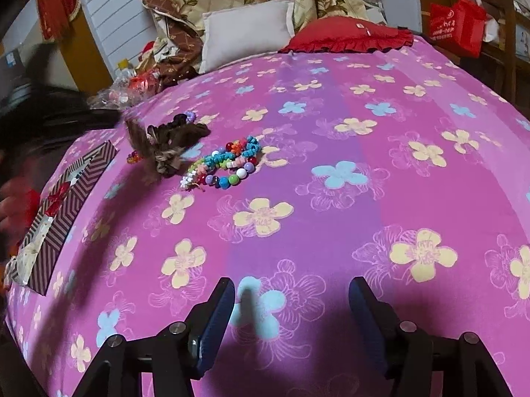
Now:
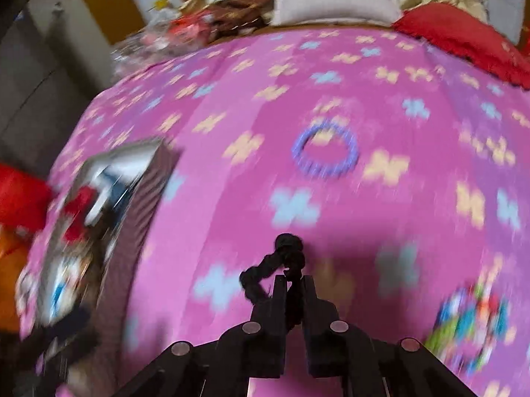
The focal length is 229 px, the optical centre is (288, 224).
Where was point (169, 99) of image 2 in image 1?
[120, 130]
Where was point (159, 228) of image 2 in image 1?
[99, 182]
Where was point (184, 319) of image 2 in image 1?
[96, 211]
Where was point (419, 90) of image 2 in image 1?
[257, 80]
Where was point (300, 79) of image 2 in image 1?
[188, 100]
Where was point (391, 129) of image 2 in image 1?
[220, 104]
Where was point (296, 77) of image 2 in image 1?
[187, 100]
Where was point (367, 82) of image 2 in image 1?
[224, 88]
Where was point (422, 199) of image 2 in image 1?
[219, 124]
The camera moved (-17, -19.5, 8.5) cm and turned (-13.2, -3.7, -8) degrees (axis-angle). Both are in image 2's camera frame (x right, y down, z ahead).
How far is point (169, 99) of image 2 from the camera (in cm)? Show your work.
Same point in image 1: (120, 130)
Lens distortion: too large to triangulate
Depth ≈ 34.3 cm
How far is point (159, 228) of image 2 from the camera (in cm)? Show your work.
Same point in image 1: (99, 182)
Lens distortion: too large to triangulate
Depth ≈ 21.1 cm
